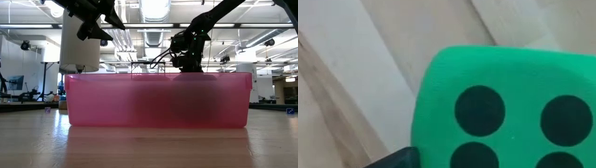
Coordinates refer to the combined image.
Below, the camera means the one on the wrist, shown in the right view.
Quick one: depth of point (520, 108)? 9.8 centimeters
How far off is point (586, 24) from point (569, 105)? 9.2 centimeters
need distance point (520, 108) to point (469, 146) 2.1 centimeters
